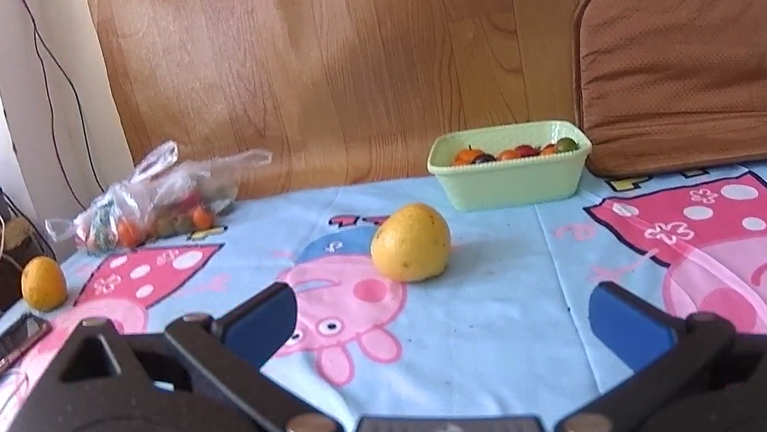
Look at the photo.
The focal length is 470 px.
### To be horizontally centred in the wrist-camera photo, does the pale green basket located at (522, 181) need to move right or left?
left

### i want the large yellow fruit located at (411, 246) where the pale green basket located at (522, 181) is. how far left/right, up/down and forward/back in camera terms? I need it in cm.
right 10.0 centimetres; up 4.8 centimetres; forward 11.2 centimetres

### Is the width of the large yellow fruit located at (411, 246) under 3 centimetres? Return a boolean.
false

